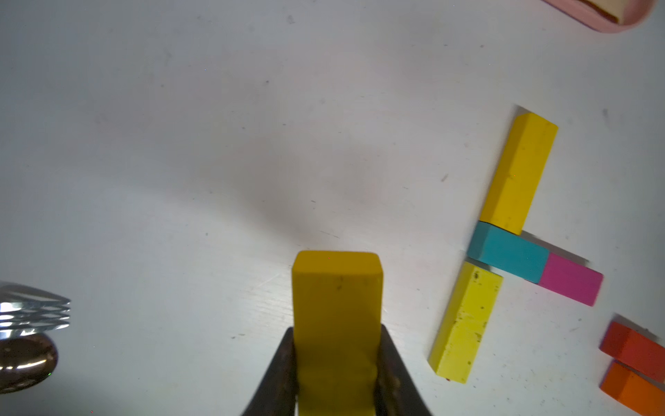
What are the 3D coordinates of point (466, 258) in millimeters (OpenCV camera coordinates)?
(116, 44, 200)

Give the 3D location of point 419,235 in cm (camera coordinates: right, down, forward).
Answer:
(7.4, 2.4, 19.4)

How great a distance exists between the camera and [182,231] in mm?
172

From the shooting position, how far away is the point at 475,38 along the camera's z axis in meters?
0.192

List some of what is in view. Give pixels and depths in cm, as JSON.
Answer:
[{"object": "held yellow block", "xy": [336, 288], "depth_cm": 7.5}]

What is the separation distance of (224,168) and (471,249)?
0.208 metres

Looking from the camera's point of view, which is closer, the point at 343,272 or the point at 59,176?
the point at 343,272

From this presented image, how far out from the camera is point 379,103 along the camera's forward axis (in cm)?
18.5

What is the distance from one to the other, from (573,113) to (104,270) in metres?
0.398

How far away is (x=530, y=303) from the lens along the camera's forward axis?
8.25 inches

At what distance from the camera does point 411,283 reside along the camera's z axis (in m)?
0.195

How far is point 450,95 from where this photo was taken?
0.628 feet

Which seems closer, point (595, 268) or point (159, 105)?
point (159, 105)

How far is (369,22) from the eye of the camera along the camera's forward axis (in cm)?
18.1

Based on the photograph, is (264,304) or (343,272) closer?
(343,272)

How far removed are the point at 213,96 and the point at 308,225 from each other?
11.3 cm

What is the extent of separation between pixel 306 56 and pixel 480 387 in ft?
0.989

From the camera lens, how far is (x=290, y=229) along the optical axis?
18.2 centimetres
